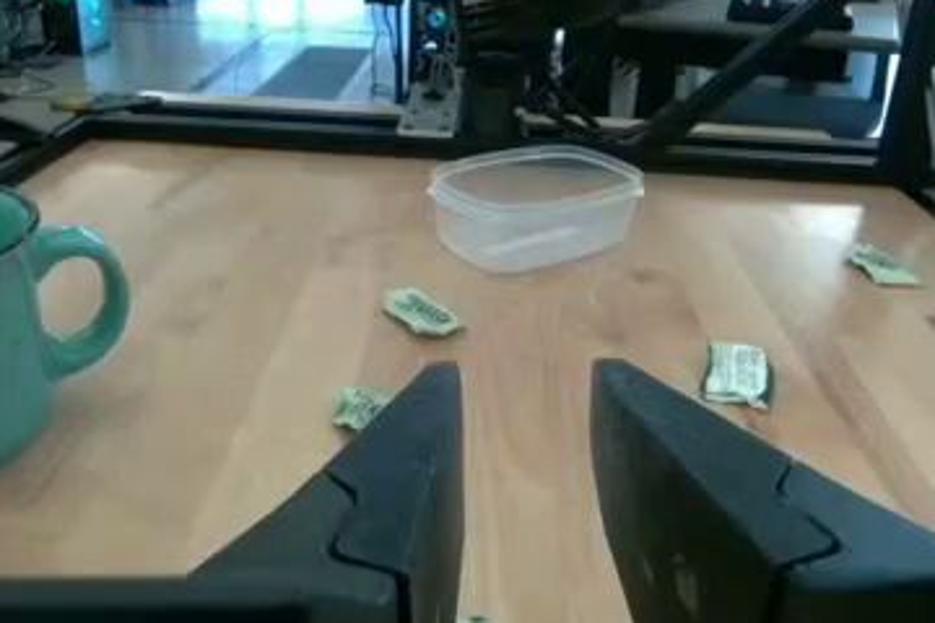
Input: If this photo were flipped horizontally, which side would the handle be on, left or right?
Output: right
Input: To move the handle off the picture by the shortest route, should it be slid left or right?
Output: left
